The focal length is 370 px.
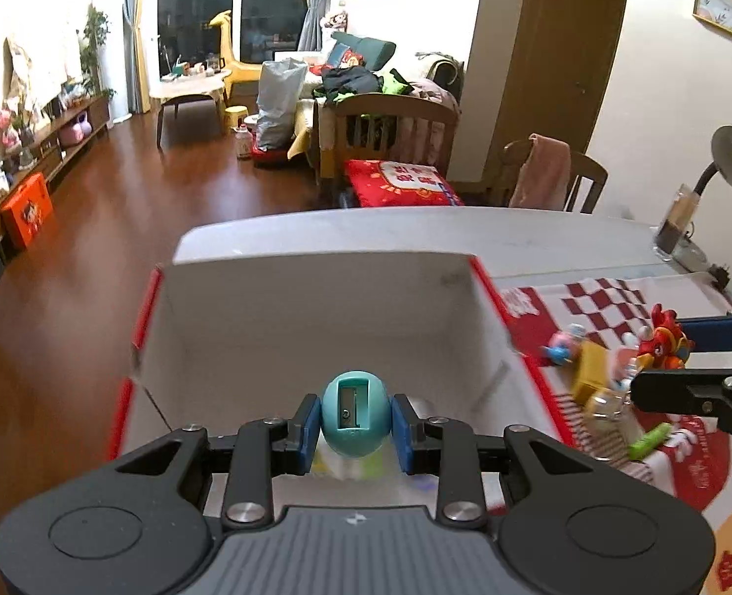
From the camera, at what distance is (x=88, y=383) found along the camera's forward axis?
1.032 meters

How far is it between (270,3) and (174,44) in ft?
4.047

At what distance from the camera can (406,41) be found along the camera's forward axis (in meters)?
2.335

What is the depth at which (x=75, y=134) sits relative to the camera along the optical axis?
2.239 m

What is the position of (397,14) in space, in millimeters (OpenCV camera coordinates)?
(278, -2329, 2375)

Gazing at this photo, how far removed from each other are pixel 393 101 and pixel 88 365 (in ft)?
4.795

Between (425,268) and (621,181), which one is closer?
(425,268)

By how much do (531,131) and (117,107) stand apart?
4190mm

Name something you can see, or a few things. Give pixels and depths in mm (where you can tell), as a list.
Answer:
- pale table (408, 228): 544 mm
- red-and-white patterned cloth (694, 459)
- yellow block (588, 368): 338 mm
- green marker (650, 434): 299 mm
- teal egg-shaped pencil sharpener (356, 414): 130 mm

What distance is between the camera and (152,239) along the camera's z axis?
1.670m

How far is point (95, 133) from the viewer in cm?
258.3

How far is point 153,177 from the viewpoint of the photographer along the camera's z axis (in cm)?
217.9

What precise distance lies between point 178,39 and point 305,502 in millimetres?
4885

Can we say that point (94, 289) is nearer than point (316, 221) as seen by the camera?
No

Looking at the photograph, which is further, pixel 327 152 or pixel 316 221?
pixel 327 152

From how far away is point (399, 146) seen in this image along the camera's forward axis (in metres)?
1.704

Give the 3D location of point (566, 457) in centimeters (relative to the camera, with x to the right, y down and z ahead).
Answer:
(5.1, 4.0, 7.7)

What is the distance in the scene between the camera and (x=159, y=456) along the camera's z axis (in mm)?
79
